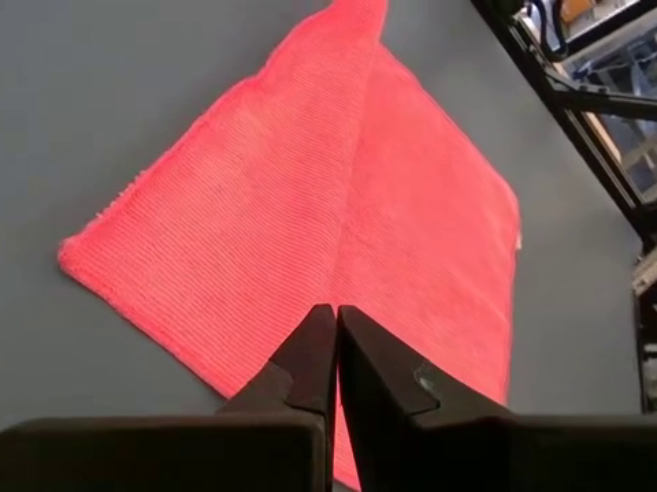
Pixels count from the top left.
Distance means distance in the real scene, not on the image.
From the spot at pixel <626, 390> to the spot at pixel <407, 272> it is 32.9 centimeters.
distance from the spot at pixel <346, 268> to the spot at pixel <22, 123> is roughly 17.1 centimeters
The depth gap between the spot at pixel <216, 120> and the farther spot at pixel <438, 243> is 9.0 centimeters.
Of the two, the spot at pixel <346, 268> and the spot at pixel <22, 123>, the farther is the spot at pixel <346, 268>.
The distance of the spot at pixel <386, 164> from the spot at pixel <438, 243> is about 6.7 centimeters.
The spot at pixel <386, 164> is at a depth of 31.3 centimeters.
